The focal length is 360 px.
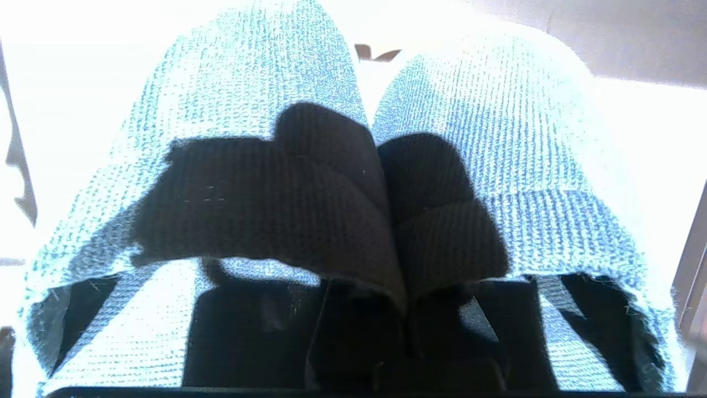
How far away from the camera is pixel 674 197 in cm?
47.0

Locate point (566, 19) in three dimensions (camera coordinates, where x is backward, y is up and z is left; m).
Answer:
(-0.400, 0.205, -0.241)

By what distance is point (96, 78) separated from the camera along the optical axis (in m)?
0.38

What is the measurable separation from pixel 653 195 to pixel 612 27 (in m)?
0.23

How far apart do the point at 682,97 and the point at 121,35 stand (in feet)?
2.15

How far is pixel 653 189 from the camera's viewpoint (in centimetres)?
46.3

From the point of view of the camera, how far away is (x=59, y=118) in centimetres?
38.1

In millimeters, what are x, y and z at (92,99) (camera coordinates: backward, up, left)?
(-379, 107, 282)

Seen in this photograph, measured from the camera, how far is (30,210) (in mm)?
401

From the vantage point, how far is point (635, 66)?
42.2 cm

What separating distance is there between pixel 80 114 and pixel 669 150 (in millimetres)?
706

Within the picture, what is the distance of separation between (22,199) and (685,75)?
0.79 m

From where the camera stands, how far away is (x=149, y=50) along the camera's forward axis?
373 mm

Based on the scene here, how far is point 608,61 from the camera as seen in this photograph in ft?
1.37

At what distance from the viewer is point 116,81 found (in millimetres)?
377

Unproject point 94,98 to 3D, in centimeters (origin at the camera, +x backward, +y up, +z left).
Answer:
(-37.9, 10.8, 27.9)
